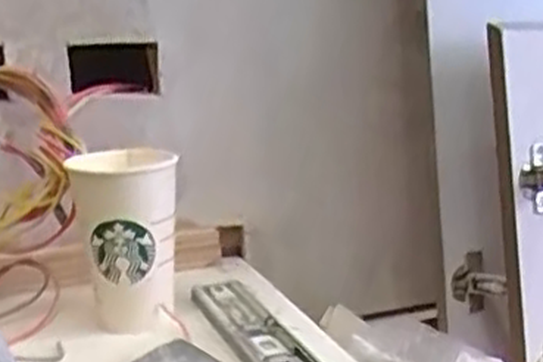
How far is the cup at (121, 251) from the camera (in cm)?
68.1
